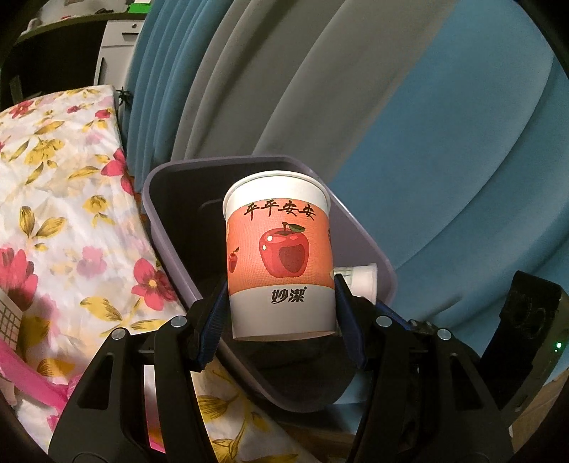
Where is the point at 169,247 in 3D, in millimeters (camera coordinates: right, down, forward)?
(-71, 13, 125)

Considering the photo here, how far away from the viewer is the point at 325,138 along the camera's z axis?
270 mm

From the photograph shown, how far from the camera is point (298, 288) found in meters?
0.087

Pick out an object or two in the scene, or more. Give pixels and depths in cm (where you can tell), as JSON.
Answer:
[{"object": "floral bedspread", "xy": [53, 199]}, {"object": "purple trash bin", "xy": [170, 228], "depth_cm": 22.0}, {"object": "apple-print paper cup", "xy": [280, 261], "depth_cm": 9.1}]

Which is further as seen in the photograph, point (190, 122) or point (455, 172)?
point (190, 122)

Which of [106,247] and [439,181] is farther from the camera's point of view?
[439,181]

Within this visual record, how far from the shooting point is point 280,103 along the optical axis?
24.7cm

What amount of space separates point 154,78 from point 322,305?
740 mm

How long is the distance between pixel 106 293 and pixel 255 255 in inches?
4.94

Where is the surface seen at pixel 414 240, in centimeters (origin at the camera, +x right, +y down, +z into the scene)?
(16.3, 1.6, 22.9)

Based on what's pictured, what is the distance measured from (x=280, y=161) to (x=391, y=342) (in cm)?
26.0

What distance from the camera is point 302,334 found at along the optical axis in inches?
3.38

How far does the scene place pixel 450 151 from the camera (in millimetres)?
172

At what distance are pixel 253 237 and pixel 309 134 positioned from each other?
0.718ft

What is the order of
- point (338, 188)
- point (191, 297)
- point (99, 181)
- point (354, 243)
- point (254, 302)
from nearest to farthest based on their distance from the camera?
point (254, 302) → point (191, 297) → point (99, 181) → point (354, 243) → point (338, 188)

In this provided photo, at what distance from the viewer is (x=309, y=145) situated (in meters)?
0.280

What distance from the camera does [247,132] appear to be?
0.308m

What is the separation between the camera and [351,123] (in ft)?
0.815
